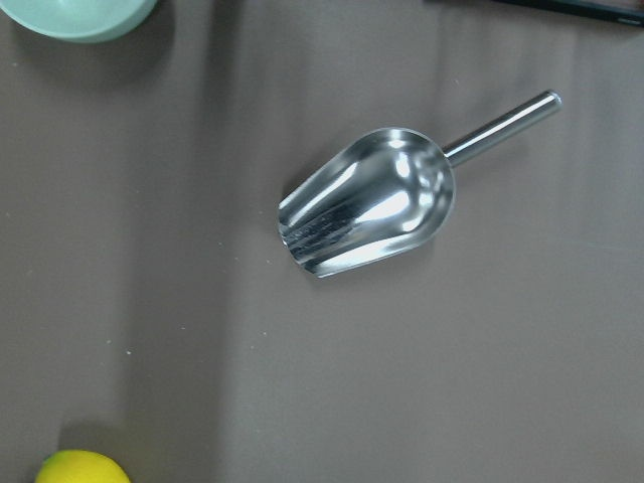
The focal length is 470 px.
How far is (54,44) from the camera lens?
1.272ft

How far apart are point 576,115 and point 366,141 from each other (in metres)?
0.194

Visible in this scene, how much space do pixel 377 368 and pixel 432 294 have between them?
0.081 metres

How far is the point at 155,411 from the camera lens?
0.403m

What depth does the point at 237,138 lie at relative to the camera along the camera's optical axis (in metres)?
0.396

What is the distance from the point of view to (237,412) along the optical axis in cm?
40.6

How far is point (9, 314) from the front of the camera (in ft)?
1.297

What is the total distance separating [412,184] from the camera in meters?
0.374

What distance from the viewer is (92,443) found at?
15.84 inches

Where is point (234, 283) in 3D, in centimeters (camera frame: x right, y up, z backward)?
(-7.6, -3.7, -40.1)

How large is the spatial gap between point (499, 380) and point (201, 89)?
36.3cm

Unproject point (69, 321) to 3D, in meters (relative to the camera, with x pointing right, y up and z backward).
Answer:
(-0.217, -0.070, -0.397)

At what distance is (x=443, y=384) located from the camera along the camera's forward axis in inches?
16.19

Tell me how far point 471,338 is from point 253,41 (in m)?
0.318

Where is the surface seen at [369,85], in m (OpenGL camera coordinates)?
(0.040, 0.133, -0.398)

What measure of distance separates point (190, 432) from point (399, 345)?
0.648 ft

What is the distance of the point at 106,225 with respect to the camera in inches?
15.56

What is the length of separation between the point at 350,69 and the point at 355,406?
29.2cm
